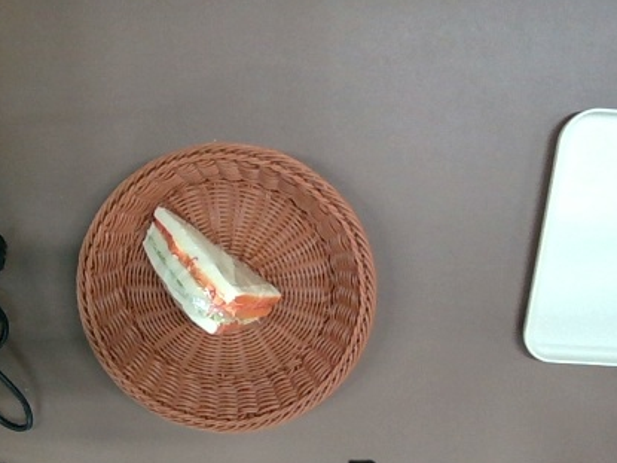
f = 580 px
The spot at (519, 392) — depth? Tell me briefly.
Somewhere near 65.6 centimetres.
From this vantage point, how far off is the spot at (417, 247)? Tell me briefly.
It's roughly 61.9 centimetres from the lens.
In this picture, how far from the camera is the spot at (34, 234)? Tell me briefly.
About 58.8 centimetres.
Where along the depth axis is the spot at (48, 428), counting from the camera? Tell me briefly.
Around 62.9 centimetres.
How far from the camera would you say the spot at (531, 341) is? Tell me briefly.
Somewhere near 64.5 centimetres.
What's the camera depth reading for the spot at (155, 363)? Tell me briefly.
Close to 60.0 centimetres.
Can you tell how far the spot at (231, 130) is from the camera? Tell me briefly.
Close to 58.4 centimetres.
